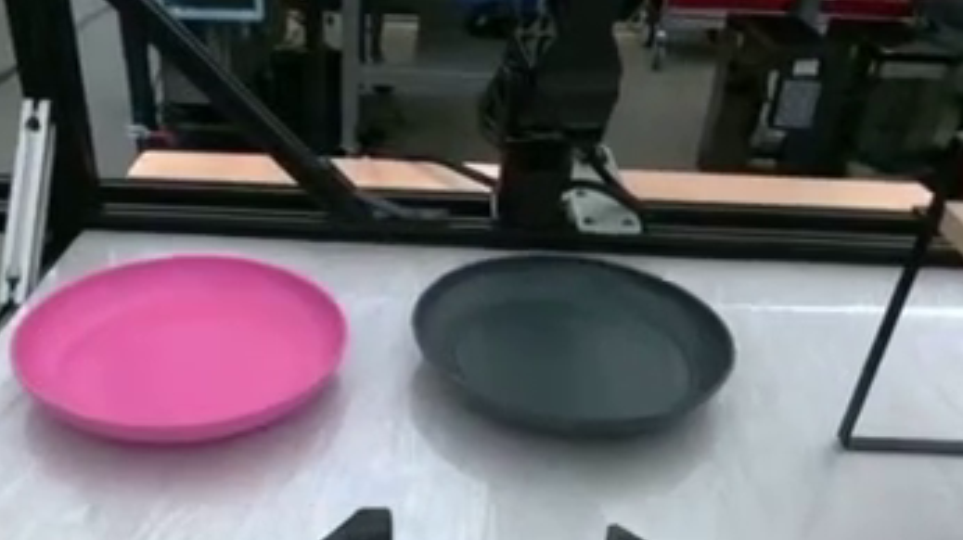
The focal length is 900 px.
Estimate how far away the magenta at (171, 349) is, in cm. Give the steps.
Actual span ≈ 18.3 cm
Endpoints: (12, 349), (343, 349)
Span in pixels = 343 − 12 = 331 px
Depth = focal length × actual span / span in pixels = 900 × 18.3 / 331 = 49.8 cm
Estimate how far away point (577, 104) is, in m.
0.61
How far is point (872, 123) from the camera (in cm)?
243.9
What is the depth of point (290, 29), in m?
2.46
